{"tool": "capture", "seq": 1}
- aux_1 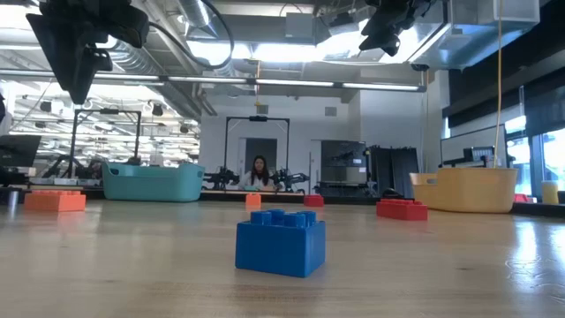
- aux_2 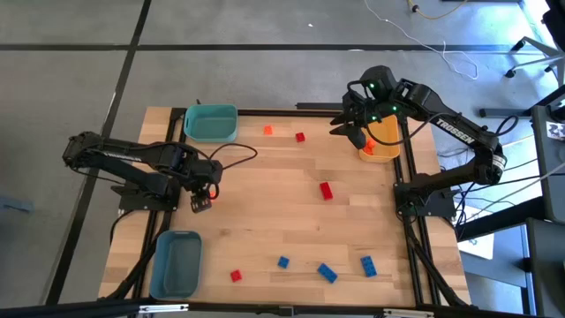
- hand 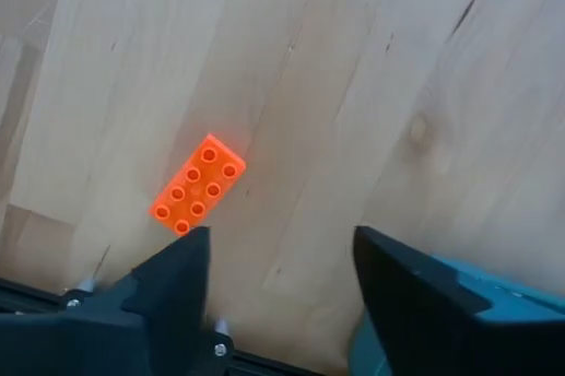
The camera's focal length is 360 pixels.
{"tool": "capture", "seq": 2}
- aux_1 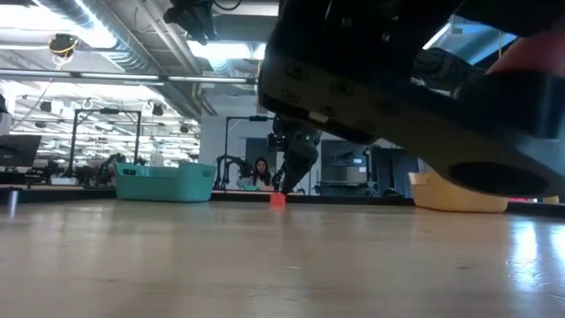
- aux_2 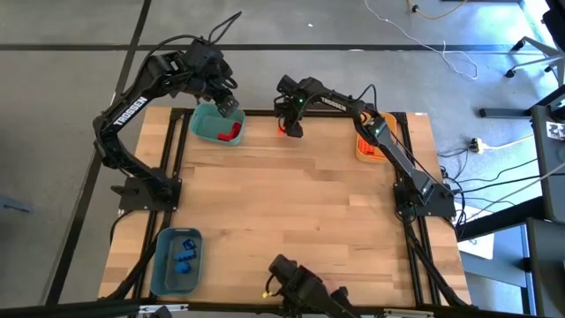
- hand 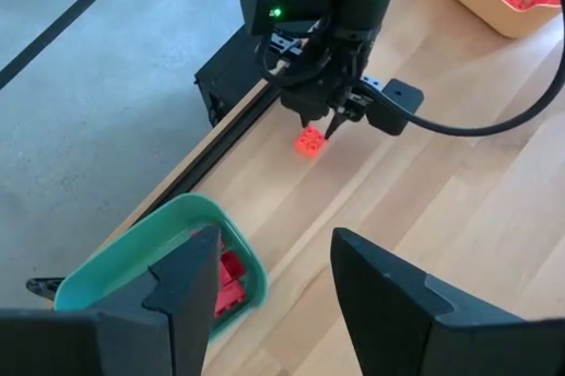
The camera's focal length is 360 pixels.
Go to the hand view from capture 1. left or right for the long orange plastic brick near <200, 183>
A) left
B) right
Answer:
A
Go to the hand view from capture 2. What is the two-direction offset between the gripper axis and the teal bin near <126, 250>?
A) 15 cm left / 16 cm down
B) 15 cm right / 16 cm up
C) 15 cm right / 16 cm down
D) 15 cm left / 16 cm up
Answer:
A
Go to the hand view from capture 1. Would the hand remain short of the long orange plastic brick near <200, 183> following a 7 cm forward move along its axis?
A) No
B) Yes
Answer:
B
